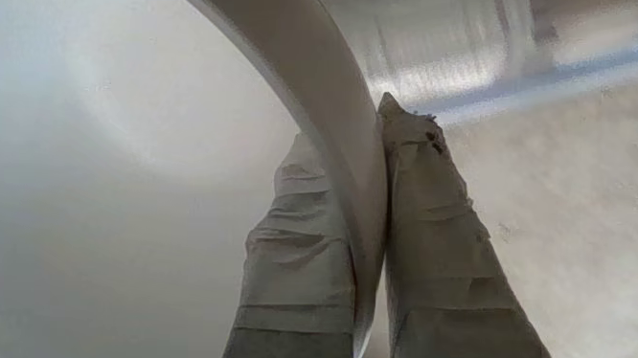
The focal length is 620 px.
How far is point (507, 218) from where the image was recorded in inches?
25.62

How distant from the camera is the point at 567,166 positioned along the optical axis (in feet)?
2.031

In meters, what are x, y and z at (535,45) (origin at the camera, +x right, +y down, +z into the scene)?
(0.116, -0.071, 0.329)

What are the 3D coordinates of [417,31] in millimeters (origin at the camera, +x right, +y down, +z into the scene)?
(56, -84, 350)

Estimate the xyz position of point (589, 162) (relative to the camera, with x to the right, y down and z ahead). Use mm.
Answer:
(267, -17, 612)

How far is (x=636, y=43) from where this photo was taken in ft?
1.002

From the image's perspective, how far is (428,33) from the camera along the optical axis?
0.348 metres

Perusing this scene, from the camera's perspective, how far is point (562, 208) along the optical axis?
0.629 metres

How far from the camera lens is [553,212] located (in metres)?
0.634

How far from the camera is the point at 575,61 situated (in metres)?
0.320

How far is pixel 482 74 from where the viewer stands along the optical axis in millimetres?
339

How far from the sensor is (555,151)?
62.1 centimetres
